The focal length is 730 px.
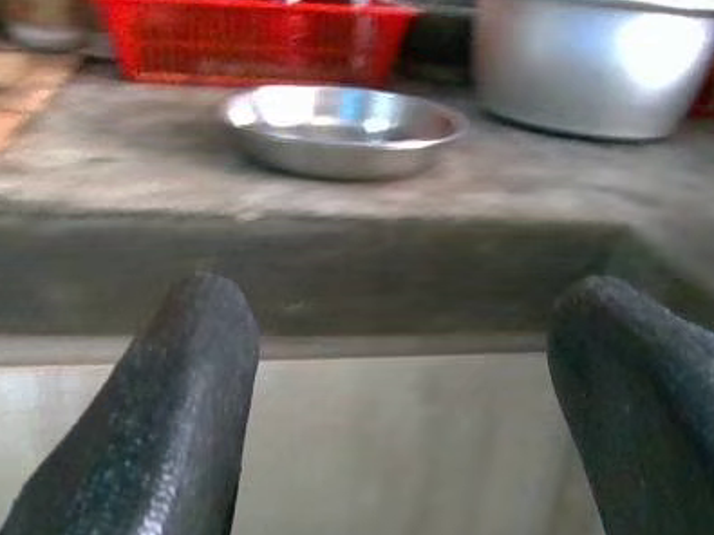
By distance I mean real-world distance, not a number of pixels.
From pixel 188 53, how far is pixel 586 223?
43.4 cm

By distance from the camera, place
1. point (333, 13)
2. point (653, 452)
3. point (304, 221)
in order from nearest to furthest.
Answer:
point (653, 452), point (304, 221), point (333, 13)

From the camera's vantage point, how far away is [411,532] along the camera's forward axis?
20.86 inches

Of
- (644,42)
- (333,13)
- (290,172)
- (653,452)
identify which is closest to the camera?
(653,452)

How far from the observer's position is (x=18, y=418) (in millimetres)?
428

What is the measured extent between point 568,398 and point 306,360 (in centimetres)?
35.6

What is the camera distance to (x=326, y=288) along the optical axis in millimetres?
429

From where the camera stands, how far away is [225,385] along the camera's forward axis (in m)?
0.077

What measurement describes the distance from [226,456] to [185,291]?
2.6 centimetres

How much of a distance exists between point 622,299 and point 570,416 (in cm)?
1.9

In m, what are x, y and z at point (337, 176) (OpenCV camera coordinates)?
(-0.013, -0.058, 0.464)

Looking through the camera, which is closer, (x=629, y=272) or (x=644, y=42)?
(x=629, y=272)

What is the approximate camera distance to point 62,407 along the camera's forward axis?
43.1cm

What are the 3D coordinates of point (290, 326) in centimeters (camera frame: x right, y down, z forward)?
(-4.0, 3.4, 43.6)

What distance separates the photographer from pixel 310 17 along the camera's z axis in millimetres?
691

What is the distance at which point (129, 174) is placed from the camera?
447mm

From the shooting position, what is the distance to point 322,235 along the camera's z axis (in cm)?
41.4

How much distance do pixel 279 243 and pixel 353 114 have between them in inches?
8.09

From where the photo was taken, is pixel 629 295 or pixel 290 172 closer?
pixel 629 295

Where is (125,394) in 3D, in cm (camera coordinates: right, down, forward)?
(-2.2, 1.2, 6.9)

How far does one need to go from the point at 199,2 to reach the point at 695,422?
0.666 meters

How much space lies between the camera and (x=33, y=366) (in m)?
0.415

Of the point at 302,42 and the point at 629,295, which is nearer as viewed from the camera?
the point at 629,295
